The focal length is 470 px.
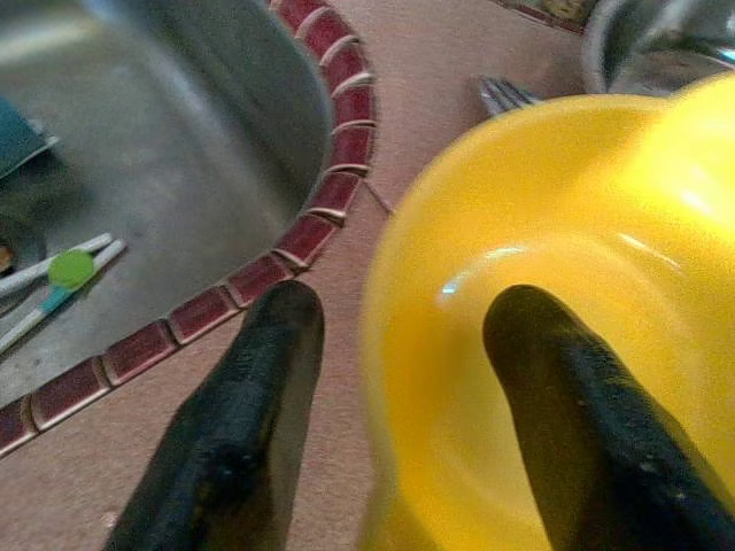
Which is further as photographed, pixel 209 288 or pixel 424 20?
pixel 424 20

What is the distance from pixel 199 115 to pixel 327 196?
0.22 meters

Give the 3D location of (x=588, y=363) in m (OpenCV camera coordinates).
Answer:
(0.033, 0.013, 0.070)

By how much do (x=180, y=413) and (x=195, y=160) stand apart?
30.8 centimetres

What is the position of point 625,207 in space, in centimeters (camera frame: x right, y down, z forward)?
(6.6, -1.7, 12.0)

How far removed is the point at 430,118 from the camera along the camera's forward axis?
173 mm

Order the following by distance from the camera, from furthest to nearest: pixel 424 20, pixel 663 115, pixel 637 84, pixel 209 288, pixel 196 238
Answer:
1. pixel 196 238
2. pixel 424 20
3. pixel 637 84
4. pixel 209 288
5. pixel 663 115

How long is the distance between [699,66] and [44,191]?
38.6 cm

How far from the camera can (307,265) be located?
14.8 centimetres

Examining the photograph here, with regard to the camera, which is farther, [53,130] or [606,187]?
[53,130]

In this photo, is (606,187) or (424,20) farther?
(424,20)

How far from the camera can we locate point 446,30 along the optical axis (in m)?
0.19

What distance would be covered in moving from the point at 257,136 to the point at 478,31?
0.16m

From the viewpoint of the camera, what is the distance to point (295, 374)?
2.90 inches

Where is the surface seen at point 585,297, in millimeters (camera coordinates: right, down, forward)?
(59, 7, 128)

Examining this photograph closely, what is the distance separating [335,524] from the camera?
0.12m

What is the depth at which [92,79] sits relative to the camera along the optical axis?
351mm

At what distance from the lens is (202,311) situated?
0.14m

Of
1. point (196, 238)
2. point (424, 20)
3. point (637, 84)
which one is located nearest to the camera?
point (637, 84)

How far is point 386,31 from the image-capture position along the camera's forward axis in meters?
0.19

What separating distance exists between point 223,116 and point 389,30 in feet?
0.57

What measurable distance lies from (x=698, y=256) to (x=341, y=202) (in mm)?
105

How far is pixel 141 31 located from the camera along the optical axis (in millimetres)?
340
